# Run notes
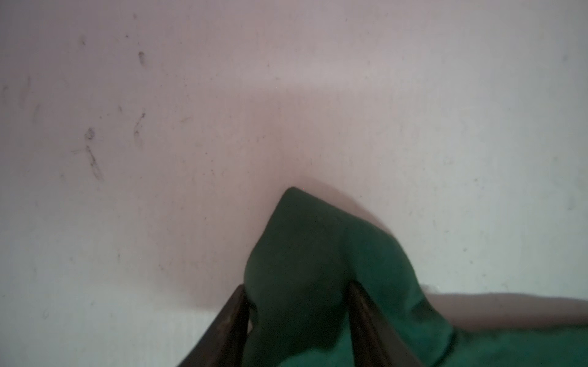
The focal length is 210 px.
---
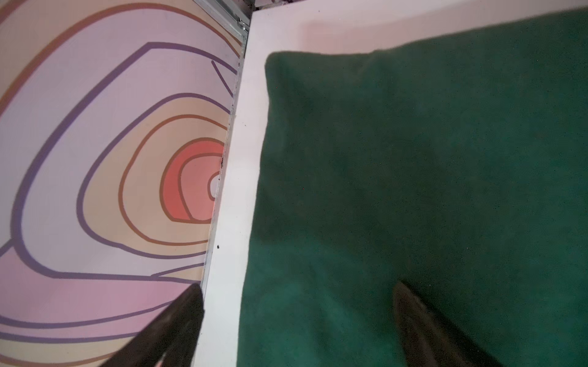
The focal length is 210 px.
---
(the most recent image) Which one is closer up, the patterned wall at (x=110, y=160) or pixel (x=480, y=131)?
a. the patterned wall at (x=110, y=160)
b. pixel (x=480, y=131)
b
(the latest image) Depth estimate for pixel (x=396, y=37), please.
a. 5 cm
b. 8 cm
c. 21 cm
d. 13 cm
d
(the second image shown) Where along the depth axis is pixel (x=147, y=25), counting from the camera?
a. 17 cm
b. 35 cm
a
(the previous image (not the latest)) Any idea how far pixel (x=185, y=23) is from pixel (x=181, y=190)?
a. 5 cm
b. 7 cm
b
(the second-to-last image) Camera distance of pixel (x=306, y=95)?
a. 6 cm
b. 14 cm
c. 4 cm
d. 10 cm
d
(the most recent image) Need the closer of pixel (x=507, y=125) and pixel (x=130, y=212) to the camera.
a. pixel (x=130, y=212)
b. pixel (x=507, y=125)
b
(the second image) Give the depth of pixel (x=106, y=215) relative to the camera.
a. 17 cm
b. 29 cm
a
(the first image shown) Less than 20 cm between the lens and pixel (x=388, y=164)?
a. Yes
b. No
a
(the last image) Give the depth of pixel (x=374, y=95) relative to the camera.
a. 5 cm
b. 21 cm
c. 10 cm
c
